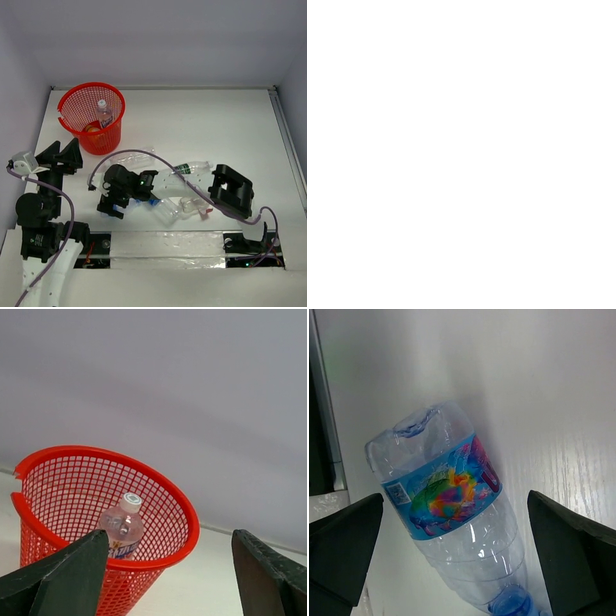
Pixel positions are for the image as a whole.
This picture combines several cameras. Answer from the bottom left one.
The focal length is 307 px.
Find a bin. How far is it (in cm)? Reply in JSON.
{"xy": [53, 489], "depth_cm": 46.3}
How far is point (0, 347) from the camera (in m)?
0.581
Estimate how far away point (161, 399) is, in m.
0.675
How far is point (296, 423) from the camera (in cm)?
74.5
